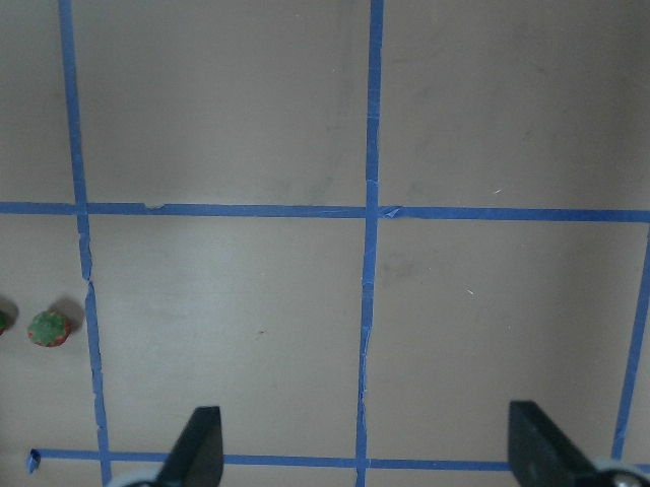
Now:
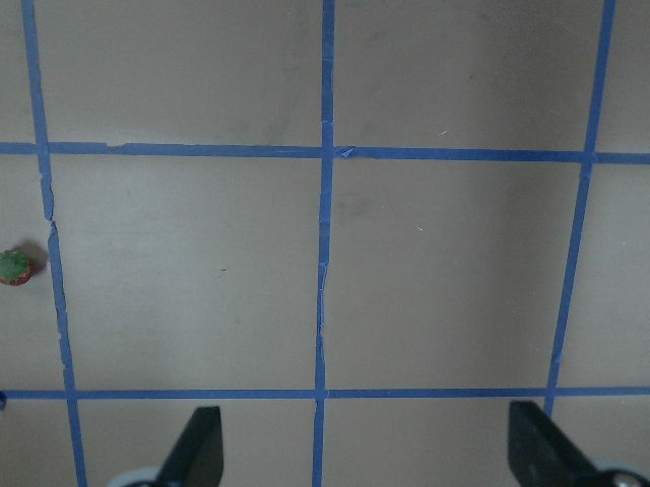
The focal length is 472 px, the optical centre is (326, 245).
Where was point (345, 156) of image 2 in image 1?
[391, 216]
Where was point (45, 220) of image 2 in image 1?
[82, 280]
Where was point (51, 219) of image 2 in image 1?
[88, 279]
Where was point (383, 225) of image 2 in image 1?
[430, 288]
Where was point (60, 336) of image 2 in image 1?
[95, 396]
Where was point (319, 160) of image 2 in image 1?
[363, 220]
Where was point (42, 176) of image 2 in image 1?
[80, 236]
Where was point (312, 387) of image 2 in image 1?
[352, 455]
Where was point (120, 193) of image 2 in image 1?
[158, 253]
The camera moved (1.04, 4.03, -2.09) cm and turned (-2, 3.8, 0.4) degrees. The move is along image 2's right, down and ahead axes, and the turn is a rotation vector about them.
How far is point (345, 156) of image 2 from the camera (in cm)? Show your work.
Match in image 1: (391, 216)
Lens distortion: small
With the camera's turn undone = (391, 216) rotated by (2, -3.8, -0.4) degrees = (359, 199)
Shift in y = 199 − 156 = 43 px
Pixels from centre = 199 − 245 = -46 px
Depth = (focal length × move down − pixels from centre × move ahead) / shift = (472 × 4.03 − (-46) × (-2.09)) / 43 = (1902.16 − 96.14) / 43 = 1806.02 / 43 = 42.0 cm
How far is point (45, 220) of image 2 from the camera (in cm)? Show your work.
Match in image 1: (82, 280)
Lens distortion: small
With the camera's turn undone = (82, 280) rotated by (2, -3.8, -0.4) degrees = (42, 266)
Shift in y = 266 − 220 = 46 px
Pixels from centre = 266 − 245 = 21 px
Depth = (focal length × move down − pixels from centre × move ahead) / shift = (472 × 4.03 − 21 × (-2.09)) / 46 = (1902.16 − (-43.89)) / 46 = 1946.05 / 46 = 42.3 cm
